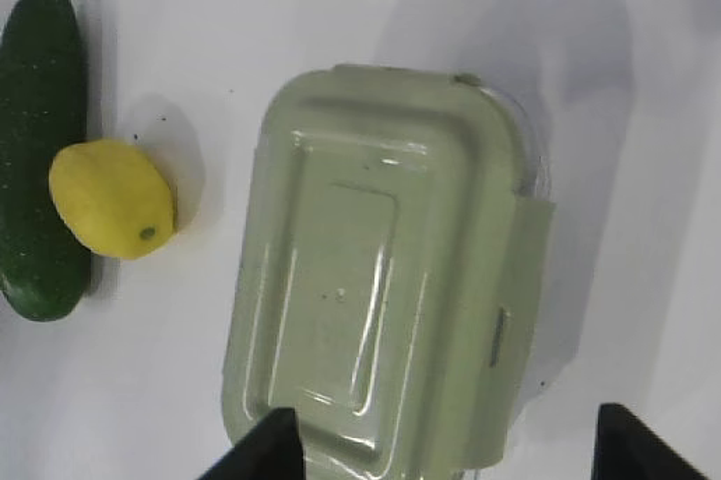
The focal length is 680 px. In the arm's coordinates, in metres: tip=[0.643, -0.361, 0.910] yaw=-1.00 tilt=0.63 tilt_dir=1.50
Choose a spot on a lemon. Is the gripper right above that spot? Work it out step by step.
Lemon: at (113, 198)
Going straight down, the gripper lands at: (624, 363)
Error right in the image ≈ -0.222 m
Error up in the image ≈ 0.064 m
Image right, in the arm's axes = (cos(yaw), sin(yaw)) = (cos(-1.00), sin(-1.00)) = (0.540, -0.841)
Image up, in the arm's axes = (-sin(yaw), cos(yaw)) = (0.841, 0.540)
Move = error right × image right + error up × image up = -0.222 × (0.540, -0.841) + 0.064 × (0.841, 0.540) = (-0.066, 0.221) m
New position = tip + move = (0.643, -0.361) + (-0.066, 0.221) = (0.577, -0.140) m
Distance to move = √((-0.066)² + 0.221²) = 0.231 m
Lined up (within 0.02 m)? 0.231 ≥ 0.02, so no
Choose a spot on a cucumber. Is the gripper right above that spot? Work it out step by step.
Cucumber: at (38, 152)
Going straight down, the gripper lands at: (624, 363)
Error right in the image ≈ -0.290 m
Error up in the image ≈ 0.090 m
Image right, in the arm's axes = (cos(yaw), sin(yaw)) = (cos(-1.00), sin(-1.00)) = (0.540, -0.841)
Image up, in the arm's axes = (-sin(yaw), cos(yaw)) = (0.841, 0.540)
Move = error right × image right + error up × image up = -0.290 × (0.540, -0.841) + 0.090 × (0.841, 0.540) = (-0.081, 0.292) m
New position = tip + move = (0.643, -0.361) + (-0.081, 0.292) = (0.562, -0.069) m
Distance to move = √((-0.081)² + 0.292²) = 0.303 m
Lined up (within 0.02 m)? 0.303 ≥ 0.02, so no
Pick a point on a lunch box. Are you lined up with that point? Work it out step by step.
Lunch box: at (376, 278)
Going straight down, the gripper lands at: (624, 363)
Error right in the image ≈ -0.062 m
Error up in the image ≈ 0.030 m
Image right, in the arm's axes = (cos(yaw), sin(yaw)) = (cos(-1.00), sin(-1.00)) = (0.540, -0.841)
Image up, in the arm's axes = (-sin(yaw), cos(yaw)) = (0.841, 0.540)
Move = error right × image right + error up × image up = -0.062 × (0.540, -0.841) + 0.030 × (0.841, 0.540) = (-0.008, 0.068) m
New position = tip + move = (0.643, -0.361) + (-0.008, 0.068) = (0.635, -0.293) m
Distance to move = √((-0.008)² + 0.068²) = 0.068 m
Lined up (within 0.02 m)? 0.068 ≥ 0.02, so no
